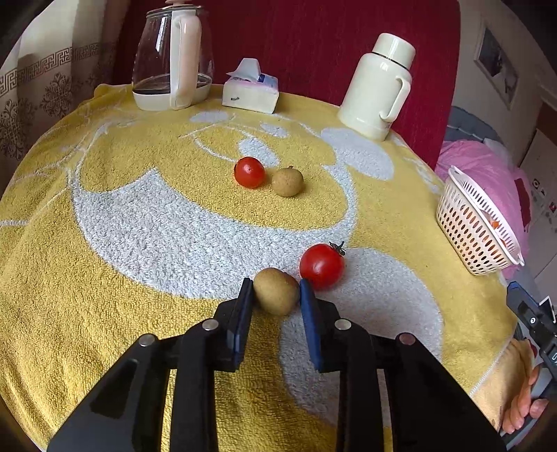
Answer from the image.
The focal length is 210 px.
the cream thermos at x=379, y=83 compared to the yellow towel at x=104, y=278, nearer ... the yellow towel
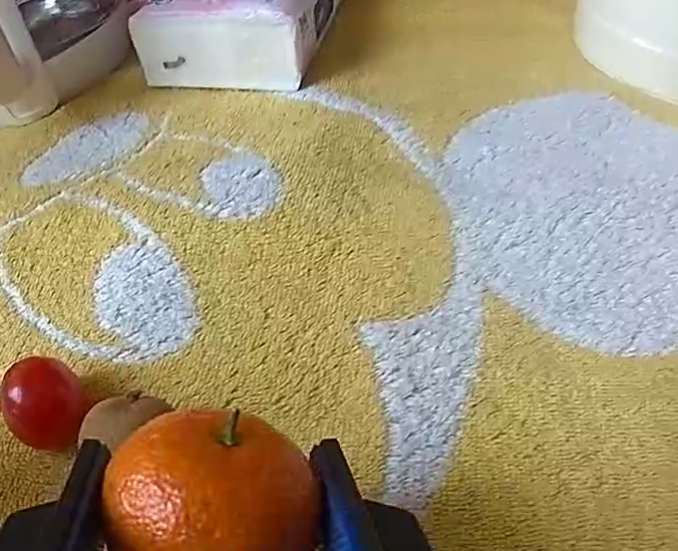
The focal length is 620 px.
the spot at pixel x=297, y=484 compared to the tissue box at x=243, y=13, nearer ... the spot at pixel x=297, y=484
